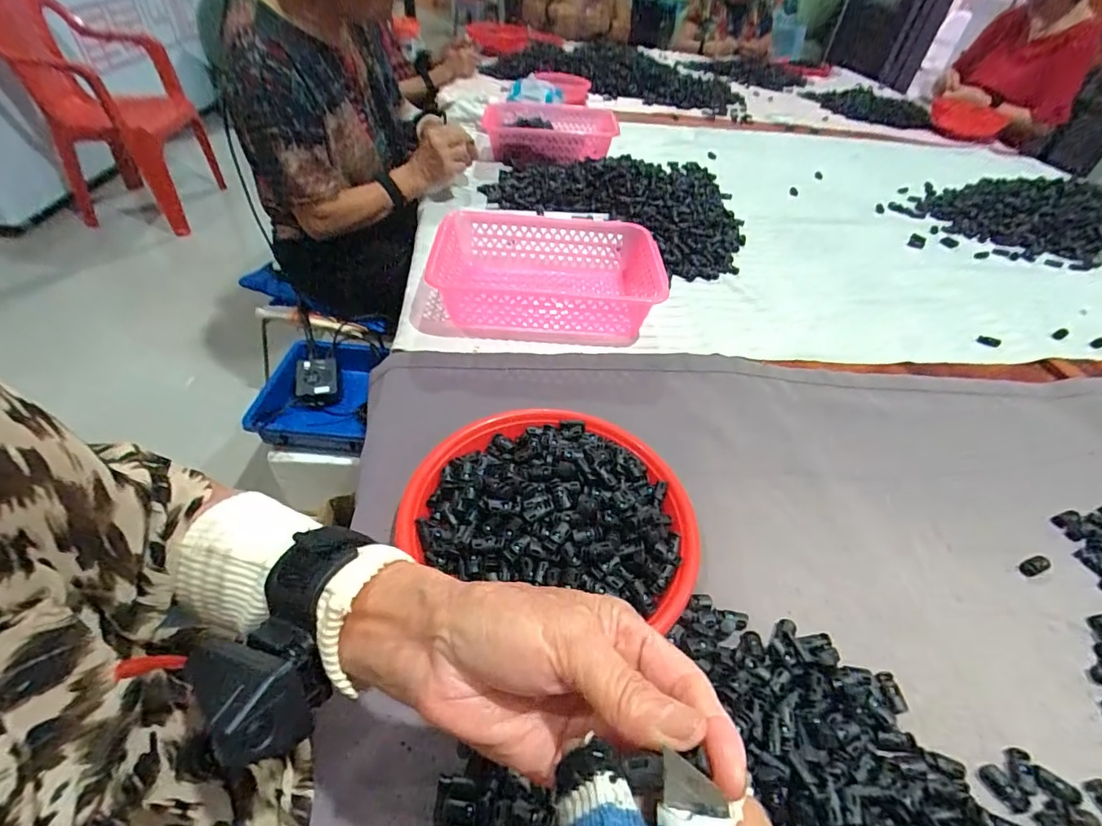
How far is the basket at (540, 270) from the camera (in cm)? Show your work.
Endpoints: (423, 271), (670, 288)
Real size ≈ 35.3 cm
Size in the image = √((670 − 423)² + (288 − 271)²) = 248 px
Focal length ≈ 490 px
Distance from the camera = focal length × real size ÷ size in the image = 490 × 35.3 ÷ 248 = 69.7 cm
